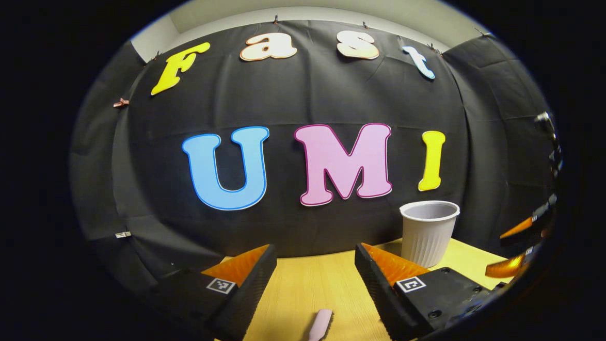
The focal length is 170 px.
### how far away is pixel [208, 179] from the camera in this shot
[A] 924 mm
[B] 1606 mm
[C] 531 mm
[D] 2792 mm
C

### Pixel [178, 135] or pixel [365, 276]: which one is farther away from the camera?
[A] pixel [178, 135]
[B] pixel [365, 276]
A

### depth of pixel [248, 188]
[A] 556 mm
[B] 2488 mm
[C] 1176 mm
A

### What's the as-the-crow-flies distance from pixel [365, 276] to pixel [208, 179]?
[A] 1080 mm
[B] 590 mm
B

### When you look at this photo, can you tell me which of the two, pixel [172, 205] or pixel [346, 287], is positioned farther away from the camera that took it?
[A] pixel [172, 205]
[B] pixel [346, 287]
A

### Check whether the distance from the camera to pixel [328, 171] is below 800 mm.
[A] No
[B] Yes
B

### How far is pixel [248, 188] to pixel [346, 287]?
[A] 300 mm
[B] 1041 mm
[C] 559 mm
C

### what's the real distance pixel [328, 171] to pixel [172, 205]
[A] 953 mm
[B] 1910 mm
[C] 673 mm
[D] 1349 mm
C

